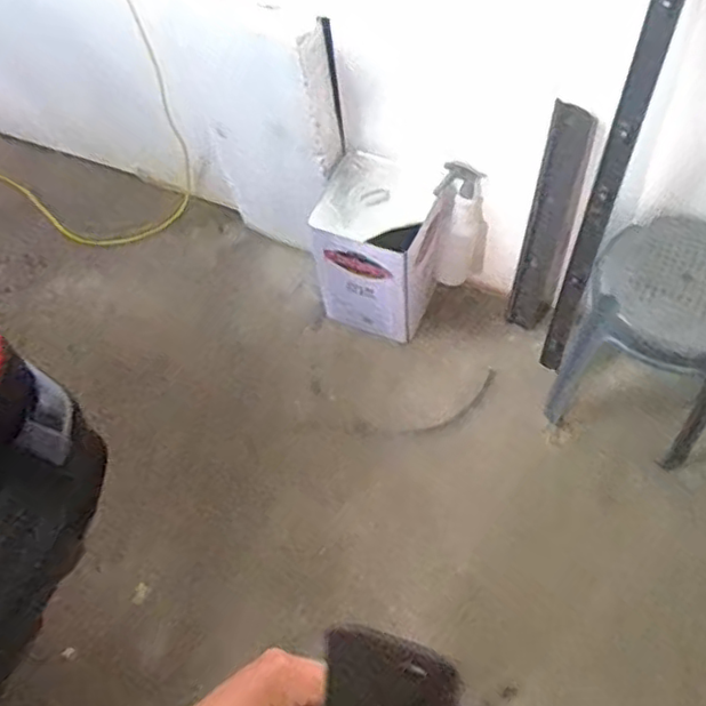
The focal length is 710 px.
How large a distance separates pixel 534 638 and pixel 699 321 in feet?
2.34

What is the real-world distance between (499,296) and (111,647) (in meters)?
1.17

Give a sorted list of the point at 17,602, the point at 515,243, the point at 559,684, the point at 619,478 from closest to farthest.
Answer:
1. the point at 17,602
2. the point at 559,684
3. the point at 619,478
4. the point at 515,243

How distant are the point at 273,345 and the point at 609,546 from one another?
920 mm

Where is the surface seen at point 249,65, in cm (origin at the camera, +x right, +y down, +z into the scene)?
(-22.2, -62.6, 158.6)

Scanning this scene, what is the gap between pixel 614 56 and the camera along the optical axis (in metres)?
1.48

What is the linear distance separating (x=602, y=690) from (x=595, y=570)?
0.24 metres

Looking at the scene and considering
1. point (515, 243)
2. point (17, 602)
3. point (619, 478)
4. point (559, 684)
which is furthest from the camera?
point (515, 243)

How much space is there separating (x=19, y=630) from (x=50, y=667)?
0.49 metres

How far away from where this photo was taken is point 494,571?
146.7 centimetres

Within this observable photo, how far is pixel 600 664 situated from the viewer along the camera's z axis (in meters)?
1.37

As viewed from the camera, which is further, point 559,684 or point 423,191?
point 423,191

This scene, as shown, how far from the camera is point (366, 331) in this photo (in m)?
1.80

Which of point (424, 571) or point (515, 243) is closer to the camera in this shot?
point (424, 571)

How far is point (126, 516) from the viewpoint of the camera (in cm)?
163.7

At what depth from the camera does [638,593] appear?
4.688 feet

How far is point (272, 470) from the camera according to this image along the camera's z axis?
165.1 centimetres

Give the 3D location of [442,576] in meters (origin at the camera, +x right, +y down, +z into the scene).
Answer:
(0.189, 0.470, 1.462)

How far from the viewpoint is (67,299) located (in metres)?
2.00

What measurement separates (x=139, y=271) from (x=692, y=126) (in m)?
1.44

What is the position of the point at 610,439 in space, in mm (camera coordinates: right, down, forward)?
(593, 198, 1578)

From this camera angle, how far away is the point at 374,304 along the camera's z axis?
5.527ft

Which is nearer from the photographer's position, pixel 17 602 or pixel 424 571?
pixel 17 602
